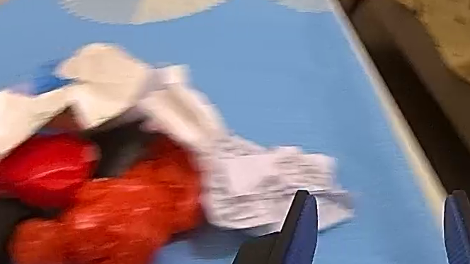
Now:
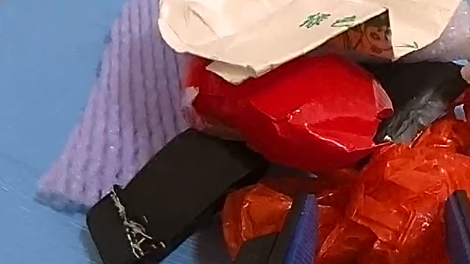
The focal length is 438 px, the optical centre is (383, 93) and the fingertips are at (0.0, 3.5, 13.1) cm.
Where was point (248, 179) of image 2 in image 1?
[24, 218]
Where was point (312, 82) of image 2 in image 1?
[39, 153]
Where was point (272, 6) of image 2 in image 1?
[23, 110]
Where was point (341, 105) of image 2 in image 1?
[57, 163]
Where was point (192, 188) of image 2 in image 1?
out of view
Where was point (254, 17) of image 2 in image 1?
[12, 120]
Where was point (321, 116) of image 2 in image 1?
[43, 173]
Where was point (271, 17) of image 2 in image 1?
[16, 120]
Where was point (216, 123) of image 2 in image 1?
[2, 189]
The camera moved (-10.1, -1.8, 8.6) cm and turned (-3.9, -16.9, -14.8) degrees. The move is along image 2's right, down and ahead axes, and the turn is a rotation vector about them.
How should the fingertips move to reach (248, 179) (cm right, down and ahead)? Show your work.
In image 1: (24, 218)
Lens distortion: too large to triangulate
Depth ≈ 13.3 cm
Right of the camera ≈ -4.3 cm
Down from the camera ≈ 2.7 cm
Offset = (right, down, depth) - fingertips = (-4.3, 2.7, 13.3) - (0.0, 3.5, 13.1) = (-4.3, -0.8, 0.2) cm
Is that point where the fingertips would close? maybe
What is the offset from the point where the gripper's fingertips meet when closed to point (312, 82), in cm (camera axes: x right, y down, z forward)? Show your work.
In image 1: (39, 153)
Lens distortion: too large to triangulate
Depth ≈ 14.1 cm
Right of the camera = (x - centre x) · depth / focal length = (312 - 383) · 14.1 / 438 = -2.3 cm
Down from the camera = (y - centre y) · depth / focal length = (82 - 93) · 14.1 / 438 = -0.4 cm
Offset = (right, down, depth) - fingertips = (-2.3, -0.4, 14.1) - (0.0, 3.5, 13.1) = (-2.3, -3.9, 1.0) cm
Is that point where the fingertips would close? no
